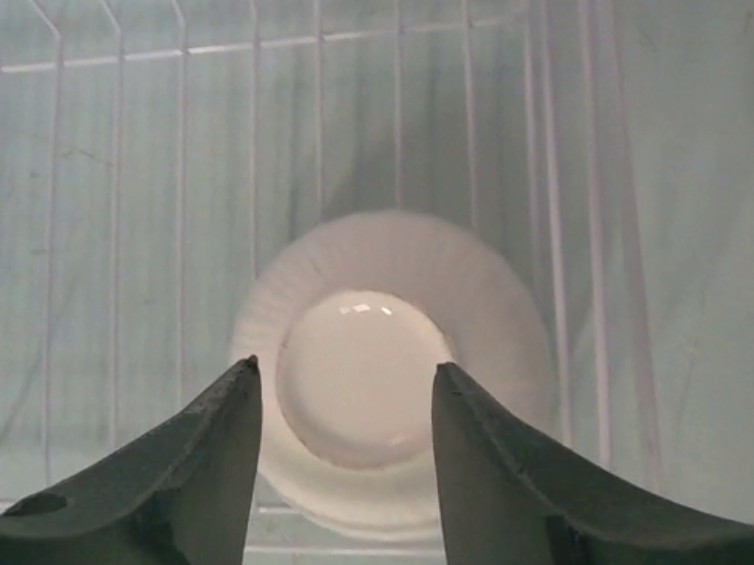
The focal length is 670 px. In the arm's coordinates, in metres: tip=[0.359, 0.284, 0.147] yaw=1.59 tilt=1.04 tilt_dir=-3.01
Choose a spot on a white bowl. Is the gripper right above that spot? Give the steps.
White bowl: at (385, 298)
Where the gripper would land: (375, 379)
Error right in the picture ≈ 0.003 m
Error up in the picture ≈ 0.024 m
Picture right, in the arm's axes = (cos(yaw), sin(yaw)) = (cos(1.59), sin(1.59)) = (-0.019, 1.000)
Picture up, in the arm's axes = (-sin(yaw), cos(yaw)) = (-1.000, -0.019)
Move = error right * picture right + error up * picture up = 0.003 * (-0.019, 1.000) + 0.024 * (-1.000, -0.019) = (-0.024, 0.003) m
Goal = tip + move = (0.359, 0.284) + (-0.024, 0.003) = (0.335, 0.287) m
Distance to move = sqrt((-0.024)^2 + 0.003^2) = 0.024 m
Lined up (within 0.02 m)? 0.024 >= 0.02, so no
